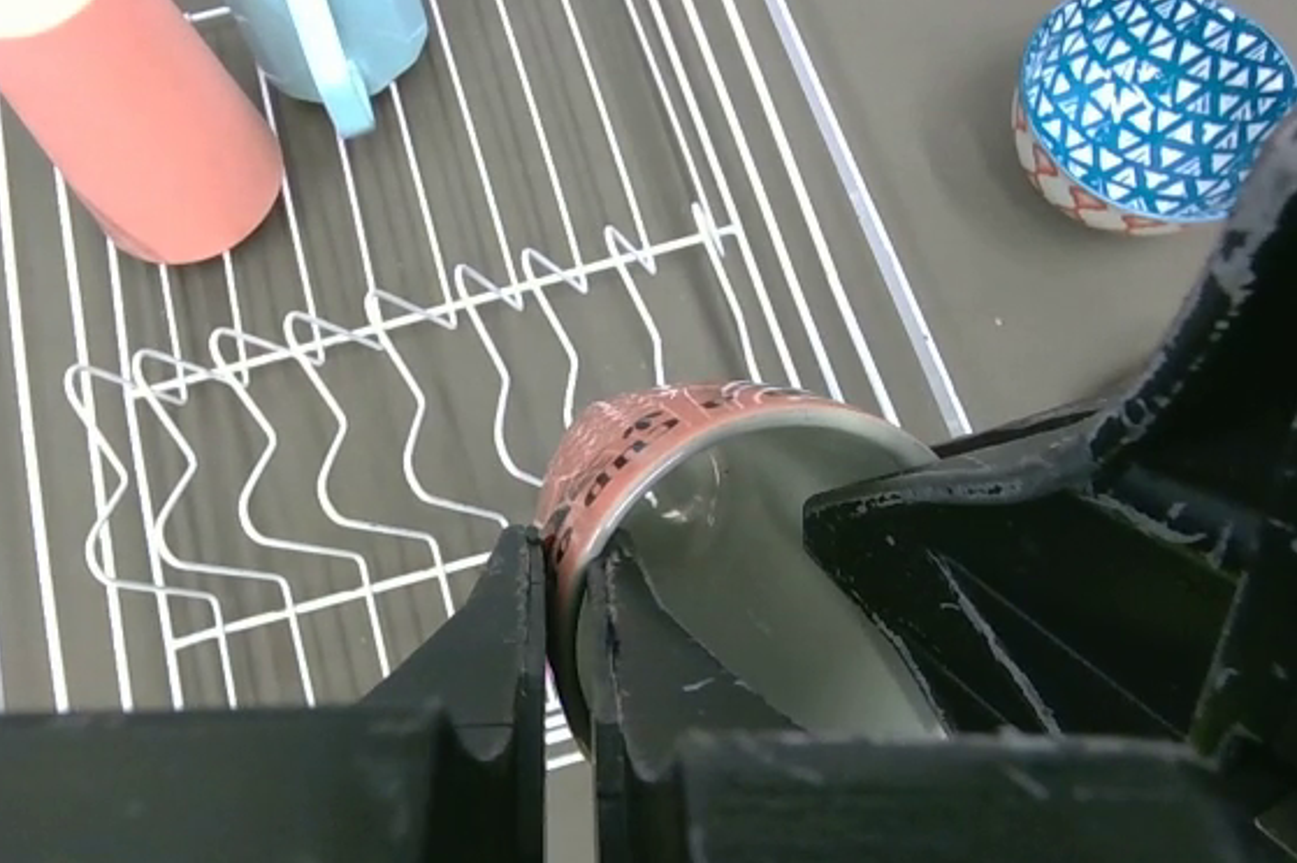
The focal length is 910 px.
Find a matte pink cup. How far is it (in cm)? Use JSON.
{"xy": [158, 142], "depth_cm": 34.1}
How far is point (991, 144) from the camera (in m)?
0.436
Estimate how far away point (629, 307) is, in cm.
41.1
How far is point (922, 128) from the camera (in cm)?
43.9
